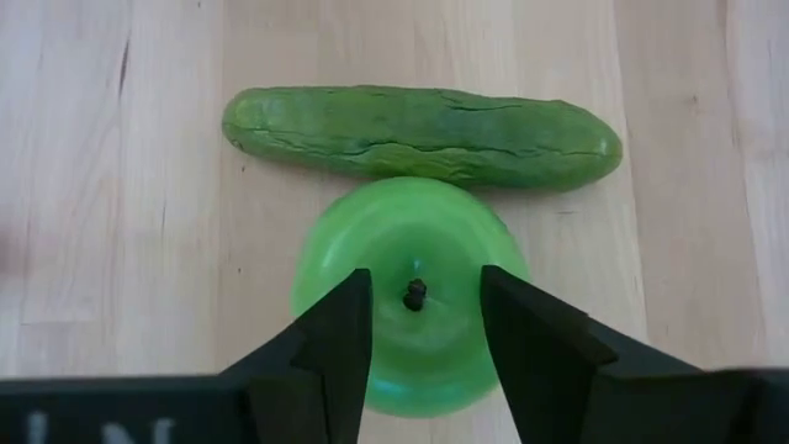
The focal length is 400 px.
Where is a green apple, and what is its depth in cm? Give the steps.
Location: (407, 290)
Edges: (373, 407), (439, 182)
Size in the image = √((439 - 373)² + (407 - 182)²) = 234 px
Physical size ≈ 6.9 cm
Distance = focal length × physical size / size in the image = 400 × 6.9 / 234 = 11.8 cm
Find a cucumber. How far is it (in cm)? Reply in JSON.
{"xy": [422, 137], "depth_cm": 14.6}
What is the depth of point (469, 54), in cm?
18.2
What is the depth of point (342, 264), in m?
0.12
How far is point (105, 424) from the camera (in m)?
0.04
